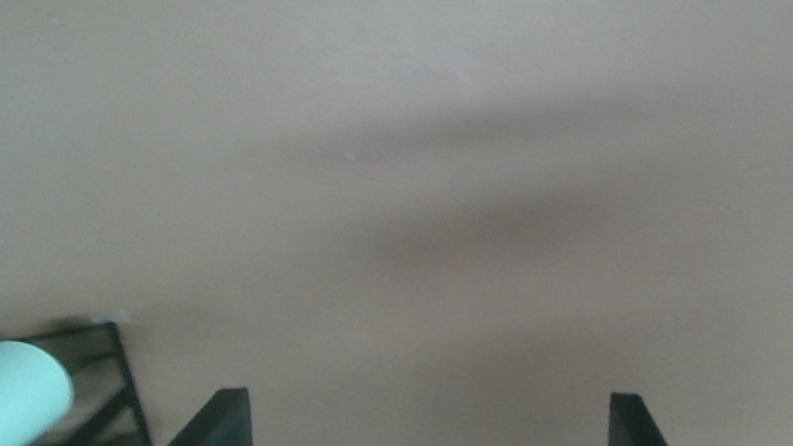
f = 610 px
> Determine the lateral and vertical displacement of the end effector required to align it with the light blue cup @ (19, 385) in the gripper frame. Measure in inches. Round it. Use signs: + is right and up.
[-12, -5]
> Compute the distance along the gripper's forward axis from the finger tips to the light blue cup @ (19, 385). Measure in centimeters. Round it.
26
